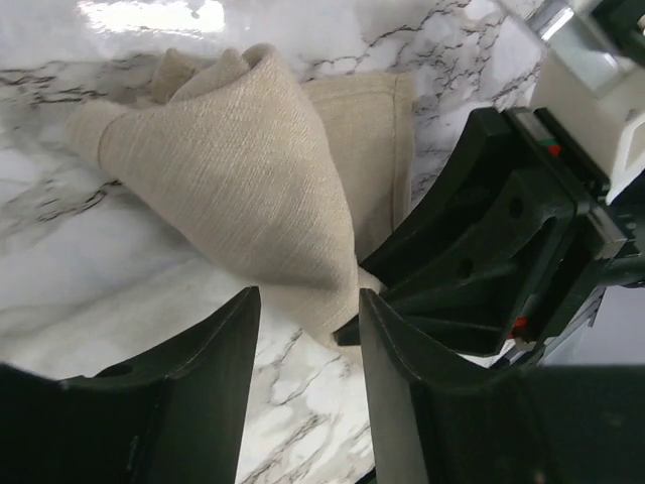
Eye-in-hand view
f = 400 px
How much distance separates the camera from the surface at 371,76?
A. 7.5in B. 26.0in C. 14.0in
A

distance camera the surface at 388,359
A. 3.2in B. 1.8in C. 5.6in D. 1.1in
A

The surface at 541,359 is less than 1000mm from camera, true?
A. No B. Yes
B

